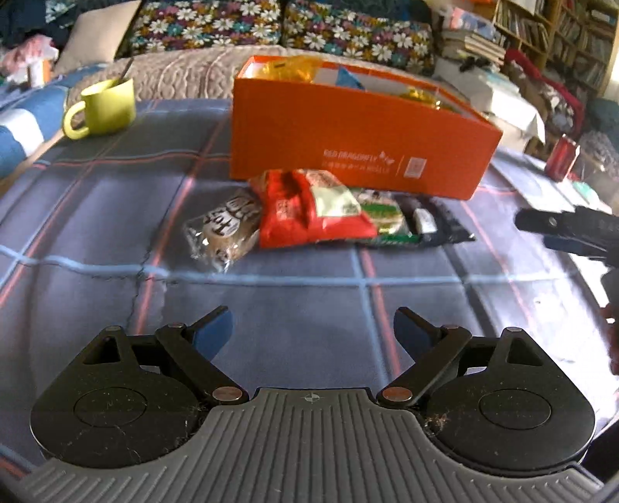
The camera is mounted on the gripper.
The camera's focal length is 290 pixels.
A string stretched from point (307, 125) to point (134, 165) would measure 19.7 cm.
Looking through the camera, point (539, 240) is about 29.3 cm away.
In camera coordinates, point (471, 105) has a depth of 86.5 cm.
